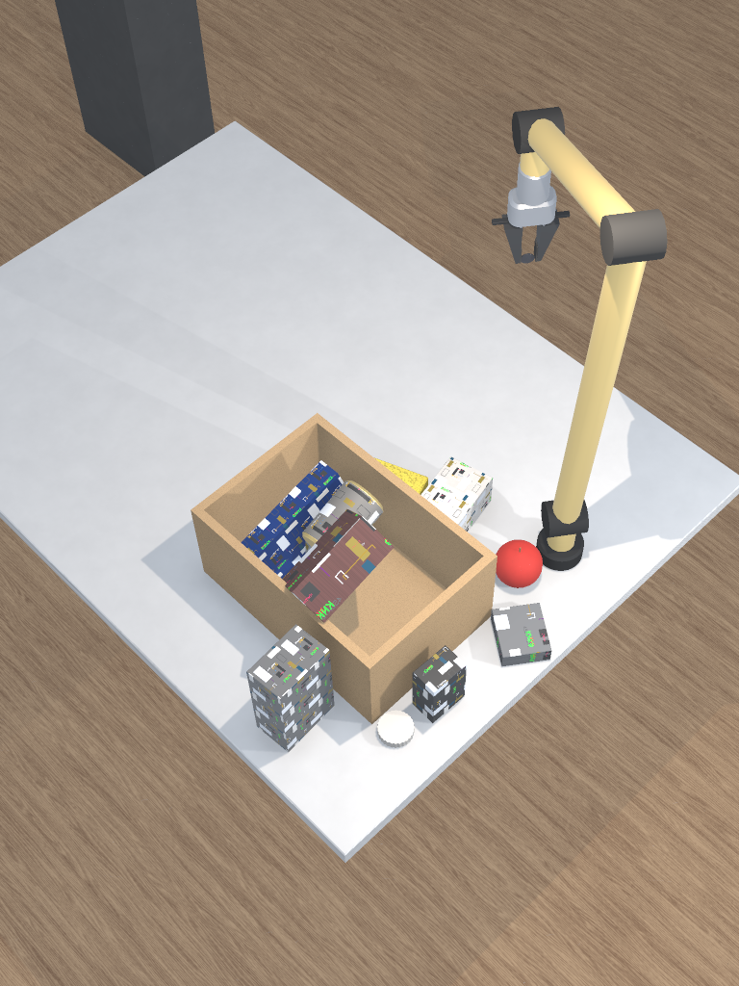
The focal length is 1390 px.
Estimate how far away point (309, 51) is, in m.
4.364
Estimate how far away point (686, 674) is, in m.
3.061
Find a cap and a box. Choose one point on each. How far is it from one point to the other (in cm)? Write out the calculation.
Cap: at (395, 729), depth ~ 202.7 cm
Box: at (521, 635), depth ~ 209.6 cm
Offset in the image plane ~ 23.1 cm
Depth offset = 209.6 - 202.7 = 6.9 cm
Distance = sqrt(offset in the image plane**2 + depth offset**2) = sqrt(23.1**2 + 6.9**2) = 24.1 cm
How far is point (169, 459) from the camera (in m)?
2.340
